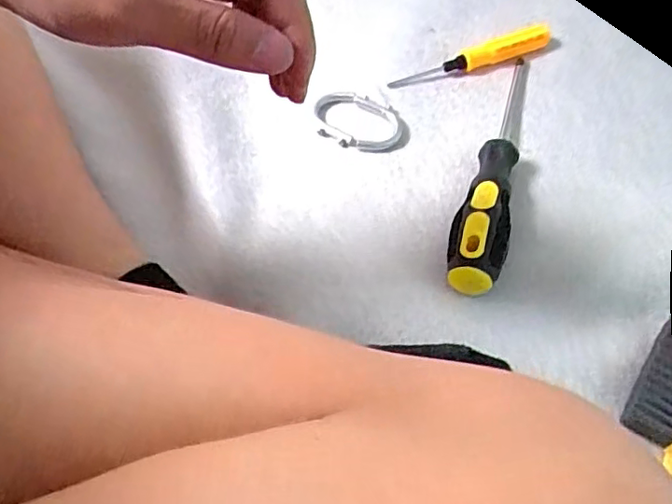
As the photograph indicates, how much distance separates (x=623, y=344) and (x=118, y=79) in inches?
14.15

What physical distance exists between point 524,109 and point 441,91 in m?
0.06

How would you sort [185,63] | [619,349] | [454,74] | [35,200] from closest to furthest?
[619,349], [35,200], [185,63], [454,74]

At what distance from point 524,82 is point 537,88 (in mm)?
10

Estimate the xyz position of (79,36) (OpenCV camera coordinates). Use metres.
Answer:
(-0.093, -0.078, 0.219)

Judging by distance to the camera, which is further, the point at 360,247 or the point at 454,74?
the point at 454,74

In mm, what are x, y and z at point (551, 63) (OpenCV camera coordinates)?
(160, -140, 451)

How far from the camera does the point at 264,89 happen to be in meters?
0.42

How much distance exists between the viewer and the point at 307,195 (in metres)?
0.38

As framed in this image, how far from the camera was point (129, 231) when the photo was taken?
37.2 cm

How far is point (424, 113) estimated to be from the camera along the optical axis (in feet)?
1.41

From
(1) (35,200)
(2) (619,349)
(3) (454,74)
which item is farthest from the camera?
(3) (454,74)

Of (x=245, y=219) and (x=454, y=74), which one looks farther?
(x=454, y=74)

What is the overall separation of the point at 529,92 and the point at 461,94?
0.05 metres

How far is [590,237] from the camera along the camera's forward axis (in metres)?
0.35

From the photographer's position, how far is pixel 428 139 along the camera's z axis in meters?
0.41

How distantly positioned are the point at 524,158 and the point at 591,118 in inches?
2.27

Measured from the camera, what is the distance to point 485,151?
38.8 cm

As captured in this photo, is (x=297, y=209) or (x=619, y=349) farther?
(x=297, y=209)

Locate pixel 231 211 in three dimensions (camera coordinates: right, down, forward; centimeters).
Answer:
(-6.2, -2.4, 36.3)

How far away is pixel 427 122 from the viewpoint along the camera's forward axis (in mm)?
423

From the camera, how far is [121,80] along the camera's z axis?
41.6 cm

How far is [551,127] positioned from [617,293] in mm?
137
